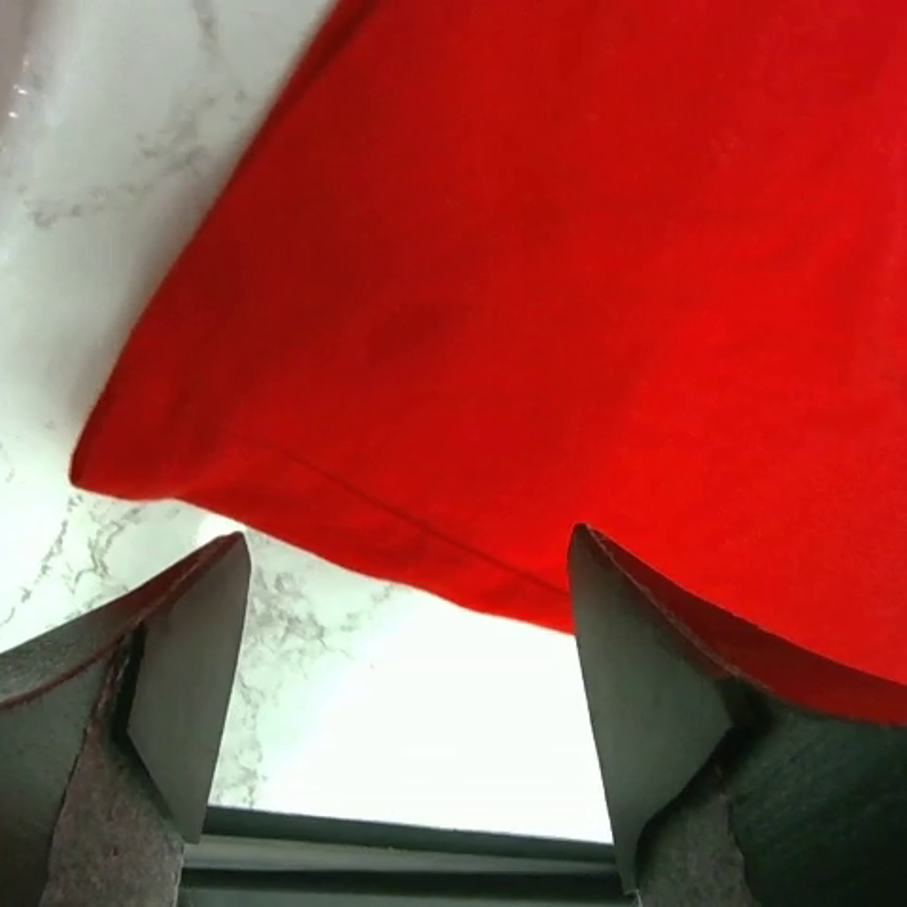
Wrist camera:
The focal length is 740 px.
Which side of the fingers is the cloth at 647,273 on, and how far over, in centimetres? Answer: Right by 6.3 cm
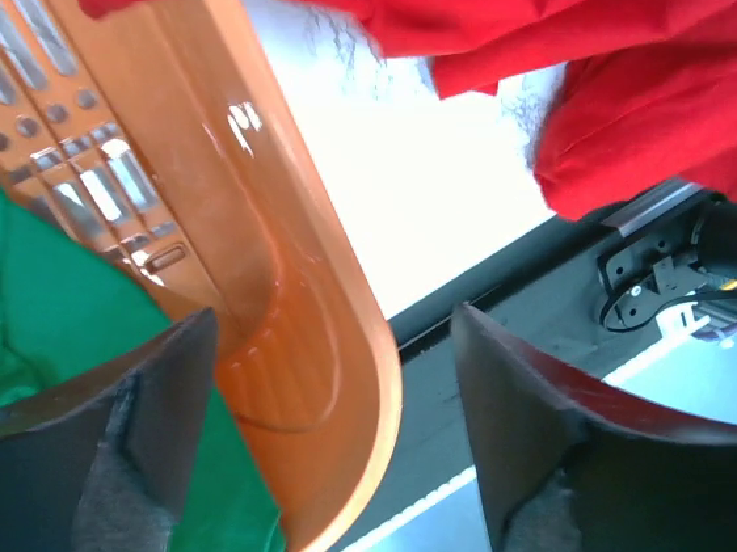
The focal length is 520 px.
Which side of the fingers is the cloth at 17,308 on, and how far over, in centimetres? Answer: Left by 16.5 cm
